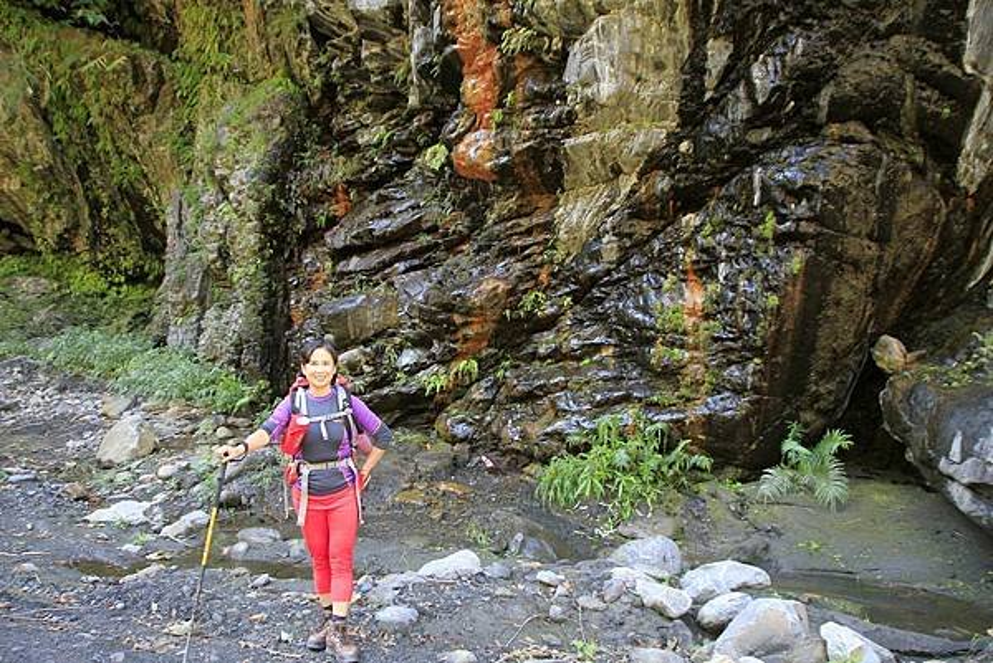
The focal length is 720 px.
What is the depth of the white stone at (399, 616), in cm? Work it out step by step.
Opposite edges: (374, 617), (418, 617)
Real size ~ 26.2 cm
Size in pixels = 418 - 374 = 44 px
Distance = focal length * real size / size in pixels = 720 * 26.2 / 44 = 428.7 cm
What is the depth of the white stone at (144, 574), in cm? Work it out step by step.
Opposite edges: (120, 583), (165, 565)
Real size ~ 33.2 cm
Size in pixels = sqrt((165 - 120)**2 + (583 - 565)**2) = 48 px
Distance = focal length * real size / size in pixels = 720 * 33.2 / 48 = 498.0 cm
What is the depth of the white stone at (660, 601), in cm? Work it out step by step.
Opposite edges: (634, 589), (691, 609)
Real size ~ 38.1 cm
Size in pixels = sqrt((691 - 634)**2 + (609 - 589)**2) = 60 px
Distance = focal length * real size / size in pixels = 720 * 38.1 / 60 = 457.2 cm
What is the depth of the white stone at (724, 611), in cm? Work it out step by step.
Opposite edges: (739, 591), (703, 628)
Real size ~ 33.0 cm
Size in pixels = sqrt((739 - 703)**2 + (628 - 591)**2) = 52 px
Distance = focal length * real size / size in pixels = 720 * 33.0 / 52 = 456.9 cm
